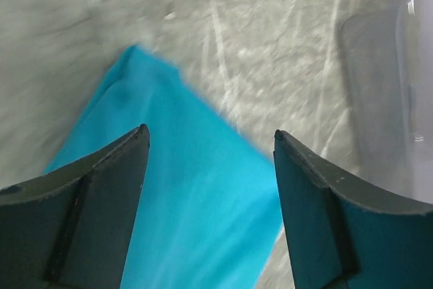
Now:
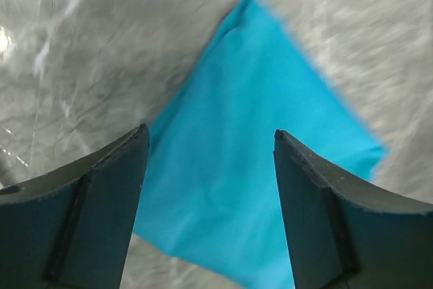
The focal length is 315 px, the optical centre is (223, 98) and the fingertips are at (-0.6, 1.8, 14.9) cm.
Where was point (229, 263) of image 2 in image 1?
out of view
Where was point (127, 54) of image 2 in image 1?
out of view
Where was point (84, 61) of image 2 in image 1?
out of view
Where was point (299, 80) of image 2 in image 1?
[202, 125]
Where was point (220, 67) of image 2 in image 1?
[107, 121]
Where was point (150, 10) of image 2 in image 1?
[14, 66]
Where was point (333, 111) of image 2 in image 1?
[242, 152]
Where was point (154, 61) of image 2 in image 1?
[22, 123]
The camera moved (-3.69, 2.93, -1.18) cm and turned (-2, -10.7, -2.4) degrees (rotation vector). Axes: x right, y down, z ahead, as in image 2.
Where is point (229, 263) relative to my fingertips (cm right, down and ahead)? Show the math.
Same point in image 1: out of view, so can't triangulate
Depth ≈ 26.9 cm
Right of the camera = (x - centre x) * depth / focal length = (229 - 223) * 26.9 / 315 = 0.5 cm
Down from the camera = (y - centre y) * depth / focal length = (263 - 98) * 26.9 / 315 = 14.1 cm
From the fingertips = (right, down, depth) - fingertips = (0.5, 14.1, 26.9) - (-0.6, 1.8, 14.9) = (1.1, 12.3, 12.0) cm
Would closing now pinch that exact spot? no
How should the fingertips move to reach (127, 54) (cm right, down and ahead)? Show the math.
Same point in image 1: out of view, so can't triangulate
Depth ≈ 20.9 cm
Right of the camera = (x - centre x) * depth / focal length = (127 - 223) * 20.9 / 315 = -6.4 cm
Down from the camera = (y - centre y) * depth / focal length = (54 - 98) * 20.9 / 315 = -2.9 cm
From the fingertips = (right, down, depth) - fingertips = (-6.4, -2.9, 20.9) - (-0.6, 1.8, 14.9) = (-5.8, -4.7, 6.0) cm
Would closing now pinch that exact spot? no
